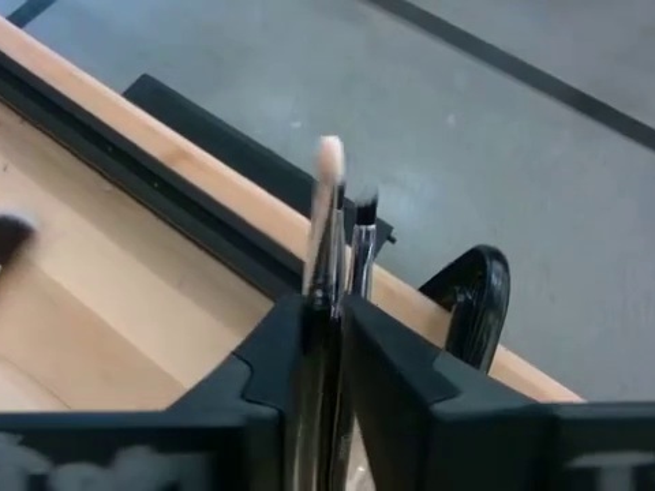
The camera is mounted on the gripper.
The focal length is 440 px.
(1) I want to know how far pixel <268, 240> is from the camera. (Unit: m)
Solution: about 0.20 meters
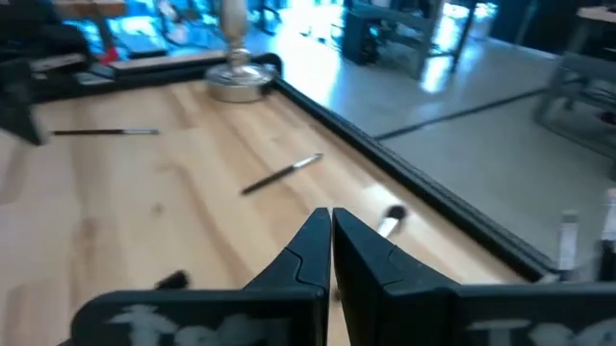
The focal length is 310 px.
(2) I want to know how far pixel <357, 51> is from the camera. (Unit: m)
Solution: about 3.36 meters
